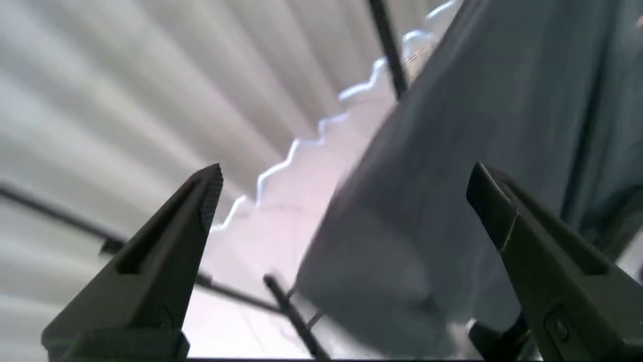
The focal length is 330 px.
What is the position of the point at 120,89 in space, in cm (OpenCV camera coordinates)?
(-62.6, -29.1, 101.9)

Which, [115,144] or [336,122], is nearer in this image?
[115,144]

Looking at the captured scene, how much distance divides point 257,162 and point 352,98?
55.8 cm

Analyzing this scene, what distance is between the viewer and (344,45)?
4.656ft

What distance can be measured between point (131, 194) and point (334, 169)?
814 millimetres

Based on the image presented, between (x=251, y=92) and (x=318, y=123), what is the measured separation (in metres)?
0.39

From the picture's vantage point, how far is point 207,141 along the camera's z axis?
1.30 m

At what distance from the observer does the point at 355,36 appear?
1.44 m

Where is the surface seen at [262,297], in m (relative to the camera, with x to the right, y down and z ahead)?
(-0.216, 0.441, 1.255)

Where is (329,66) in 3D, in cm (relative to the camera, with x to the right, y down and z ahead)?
(4.4, -50.6, 142.9)

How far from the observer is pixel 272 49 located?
1241mm

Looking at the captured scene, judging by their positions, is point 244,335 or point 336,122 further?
point 336,122

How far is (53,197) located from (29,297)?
1.326 feet

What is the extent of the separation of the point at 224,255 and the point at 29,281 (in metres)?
0.67

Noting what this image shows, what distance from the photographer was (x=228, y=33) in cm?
111.8

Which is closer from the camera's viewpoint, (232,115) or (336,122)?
(232,115)

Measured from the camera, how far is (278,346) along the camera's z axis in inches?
44.59

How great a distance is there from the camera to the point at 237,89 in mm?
1249

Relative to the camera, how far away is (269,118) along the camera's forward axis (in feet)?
4.63

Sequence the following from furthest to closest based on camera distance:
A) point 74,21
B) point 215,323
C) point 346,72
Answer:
point 346,72, point 215,323, point 74,21

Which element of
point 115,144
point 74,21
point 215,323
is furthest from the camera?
point 215,323

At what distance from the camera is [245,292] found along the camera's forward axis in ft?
4.26

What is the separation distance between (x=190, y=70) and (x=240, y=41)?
205 millimetres
